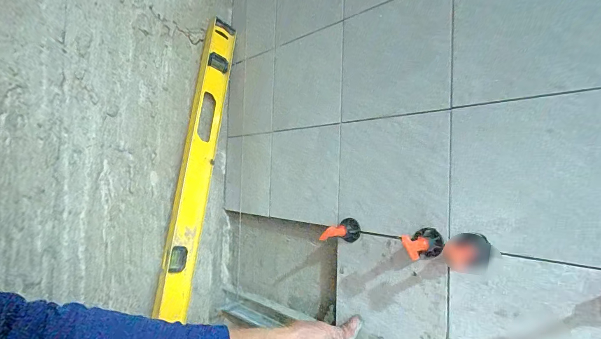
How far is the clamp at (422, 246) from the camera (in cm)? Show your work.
Endpoints: (406, 251), (442, 237)
Real span ≈ 4.1 cm
Span in pixels = √((442 − 406)² + (251 − 237)²) = 39 px
Focal length ≈ 310 px
Depth = focal length × real span ÷ span in pixels = 310 × 4.1 ÷ 39 = 32.6 cm
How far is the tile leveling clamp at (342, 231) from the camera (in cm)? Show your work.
Endpoints: (323, 232), (360, 234)
Real span ≈ 4.9 cm
Span in pixels = √((360 − 323)² + (234 − 232)²) = 37 px
Depth = focal length × real span ÷ span in pixels = 310 × 4.9 ÷ 37 = 41.1 cm
